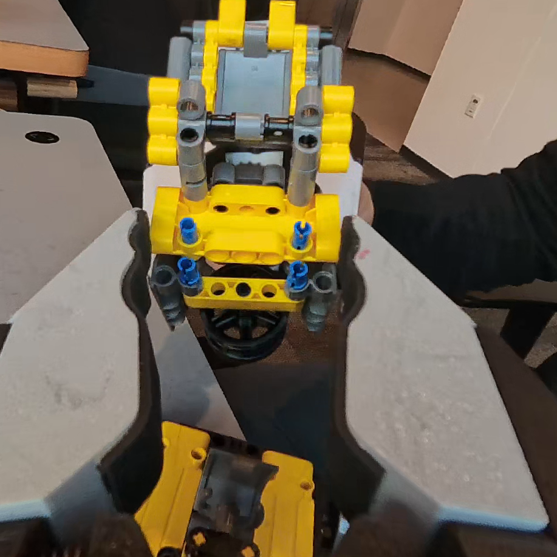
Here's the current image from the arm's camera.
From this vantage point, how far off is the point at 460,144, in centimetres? 314.6 cm
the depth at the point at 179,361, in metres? 0.306 m
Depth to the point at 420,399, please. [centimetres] 7.9 cm
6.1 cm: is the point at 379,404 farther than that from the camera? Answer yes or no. yes
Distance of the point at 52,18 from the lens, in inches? 26.2 in
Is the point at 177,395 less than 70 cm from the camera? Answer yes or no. yes
